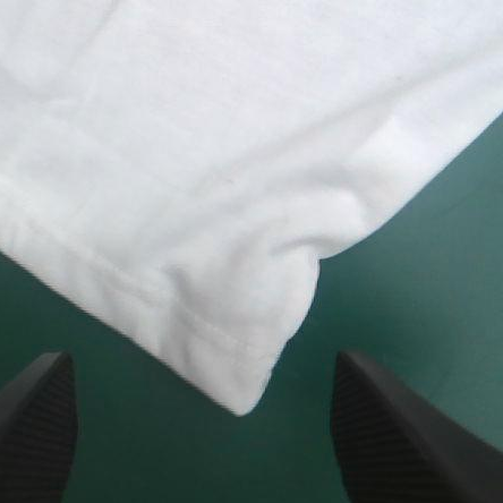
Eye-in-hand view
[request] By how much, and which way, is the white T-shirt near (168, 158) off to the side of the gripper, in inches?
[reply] 0.4 inches left
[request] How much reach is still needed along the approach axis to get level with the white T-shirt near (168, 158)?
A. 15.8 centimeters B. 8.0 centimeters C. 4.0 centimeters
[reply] B. 8.0 centimeters
